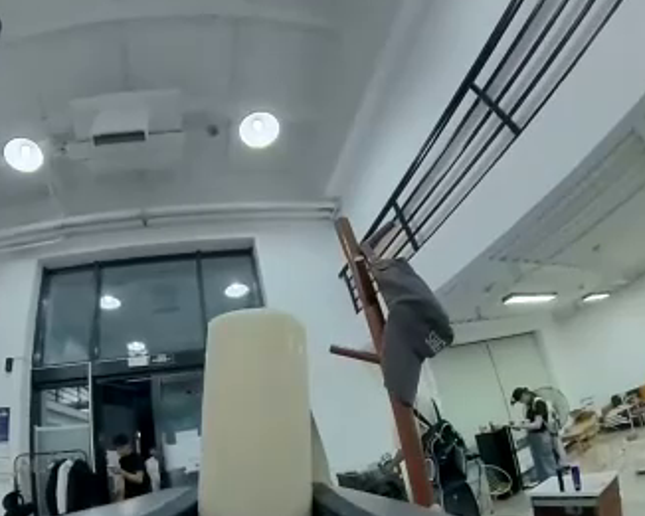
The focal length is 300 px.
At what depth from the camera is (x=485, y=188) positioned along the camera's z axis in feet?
7.710

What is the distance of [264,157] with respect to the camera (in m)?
4.539

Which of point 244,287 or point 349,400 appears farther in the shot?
point 244,287

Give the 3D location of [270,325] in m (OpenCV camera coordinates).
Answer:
(-0.017, 0.022, 0.095)

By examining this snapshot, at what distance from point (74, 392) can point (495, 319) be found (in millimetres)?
6892

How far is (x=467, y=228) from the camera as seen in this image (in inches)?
99.07

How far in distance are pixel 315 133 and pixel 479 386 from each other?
15.048 feet

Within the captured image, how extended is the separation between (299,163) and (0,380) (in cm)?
529.5

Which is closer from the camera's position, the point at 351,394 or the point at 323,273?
the point at 351,394

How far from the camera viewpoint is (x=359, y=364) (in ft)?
12.761

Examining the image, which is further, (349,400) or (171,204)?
(171,204)

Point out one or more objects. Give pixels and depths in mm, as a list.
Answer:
- folded umbrella [256, 439]: 78 mm

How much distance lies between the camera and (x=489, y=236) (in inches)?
91.75

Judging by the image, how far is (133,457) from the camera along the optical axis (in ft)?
8.245

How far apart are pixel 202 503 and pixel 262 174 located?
196.59 inches

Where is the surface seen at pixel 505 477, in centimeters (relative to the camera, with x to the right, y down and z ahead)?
(255.2, 259.9, 301.0)

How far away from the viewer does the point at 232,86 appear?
12.054 ft

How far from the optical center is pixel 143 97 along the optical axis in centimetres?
325.2
